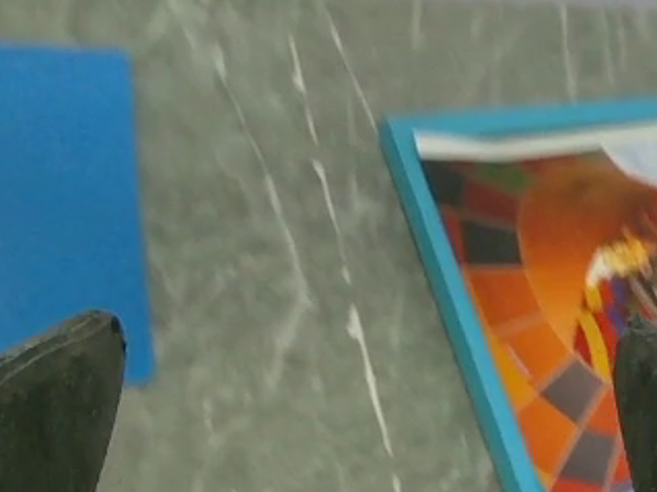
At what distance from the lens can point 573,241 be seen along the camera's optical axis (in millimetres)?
677

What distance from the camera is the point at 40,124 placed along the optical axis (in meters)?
0.570

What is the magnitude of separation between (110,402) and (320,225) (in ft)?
1.551

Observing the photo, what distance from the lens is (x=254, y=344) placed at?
56.8 cm

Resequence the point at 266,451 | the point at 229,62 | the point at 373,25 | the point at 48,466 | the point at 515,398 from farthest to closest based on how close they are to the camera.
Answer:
the point at 373,25 → the point at 229,62 → the point at 515,398 → the point at 266,451 → the point at 48,466

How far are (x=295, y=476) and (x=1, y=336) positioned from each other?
18.8cm

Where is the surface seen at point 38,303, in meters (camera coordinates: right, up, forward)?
(-0.167, -0.033, 0.531)

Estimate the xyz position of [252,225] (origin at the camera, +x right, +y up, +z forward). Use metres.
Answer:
(-0.050, 0.014, 0.604)

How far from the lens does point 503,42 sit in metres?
0.757

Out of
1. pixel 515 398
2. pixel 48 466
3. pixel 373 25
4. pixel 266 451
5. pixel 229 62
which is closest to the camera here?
pixel 48 466

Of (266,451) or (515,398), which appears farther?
(515,398)

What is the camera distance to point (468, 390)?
60.0 centimetres

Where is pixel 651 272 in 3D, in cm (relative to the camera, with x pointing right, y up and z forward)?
(25.8, -2.1, 68.9)

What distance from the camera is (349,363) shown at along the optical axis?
58.3cm

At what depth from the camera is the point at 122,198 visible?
56.9cm

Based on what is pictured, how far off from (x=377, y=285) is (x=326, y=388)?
8.5 centimetres

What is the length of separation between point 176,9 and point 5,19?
0.118 metres

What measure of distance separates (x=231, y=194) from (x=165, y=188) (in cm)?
4.4

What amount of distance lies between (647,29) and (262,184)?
440mm

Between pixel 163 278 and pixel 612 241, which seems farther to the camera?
pixel 612 241

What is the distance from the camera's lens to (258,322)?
575mm

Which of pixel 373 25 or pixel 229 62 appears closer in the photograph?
pixel 229 62

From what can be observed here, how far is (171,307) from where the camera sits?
1.846ft
